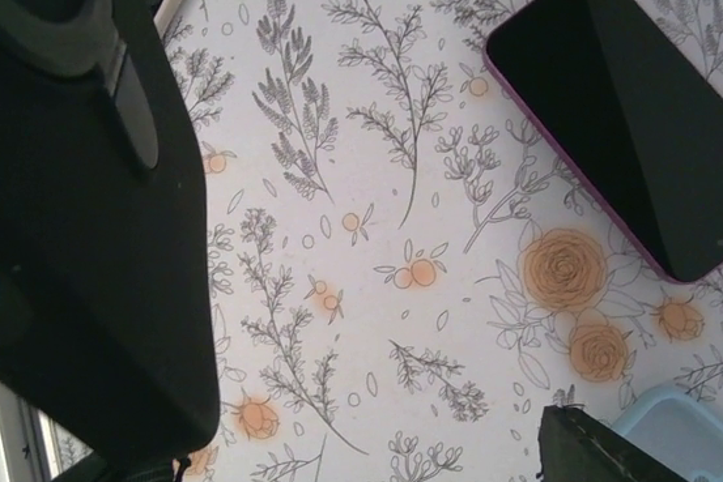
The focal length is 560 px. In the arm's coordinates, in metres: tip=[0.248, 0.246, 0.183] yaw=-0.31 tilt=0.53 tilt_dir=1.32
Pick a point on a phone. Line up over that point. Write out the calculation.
Phone: pixel (689, 182)
Spot straight below the gripper: (383, 348)
Offset right in the image ≈ 0.139 m
Offset up in the image ≈ 0.075 m
Image right, in the arm's axes = (cos(yaw), sin(yaw)) = (cos(-0.31), sin(-0.31)) = (0.952, -0.305)
Image up, in the arm's axes = (-sin(yaw), cos(yaw)) = (0.305, 0.952)
Move = offset right × image right + offset up × image up = 0.139 × (0.952, -0.305) + 0.075 × (0.305, 0.952) = (0.155, 0.029) m
New position = tip + move = (0.248, 0.246) + (0.155, 0.029) = (0.403, 0.275) m
Length of the move = √(0.155² + 0.029²) = 0.158 m
Lined up before moving (within 0.02 m)? 0.158 ≥ 0.02, so no
